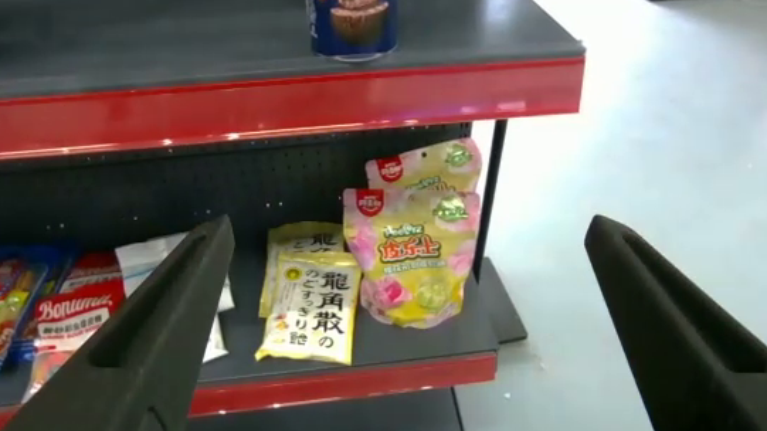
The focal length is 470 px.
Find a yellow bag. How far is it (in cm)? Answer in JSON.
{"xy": [312, 294], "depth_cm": 69.5}
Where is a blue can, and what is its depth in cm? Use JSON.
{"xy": [352, 23], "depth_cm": 31.6}
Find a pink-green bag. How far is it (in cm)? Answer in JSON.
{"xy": [420, 241], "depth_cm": 60.0}
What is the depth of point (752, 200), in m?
1.671
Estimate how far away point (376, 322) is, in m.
0.686
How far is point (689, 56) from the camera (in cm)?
234.1
